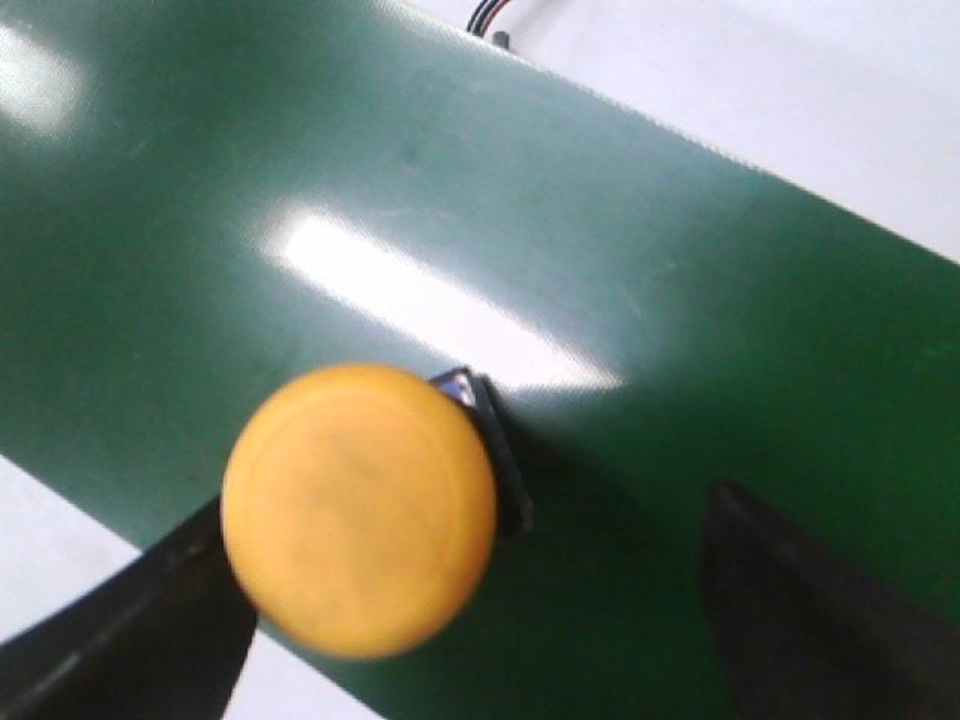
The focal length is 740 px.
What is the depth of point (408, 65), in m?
0.182
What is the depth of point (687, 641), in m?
0.160
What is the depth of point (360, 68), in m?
0.184
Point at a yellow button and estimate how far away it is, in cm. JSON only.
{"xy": [360, 506], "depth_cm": 8.5}
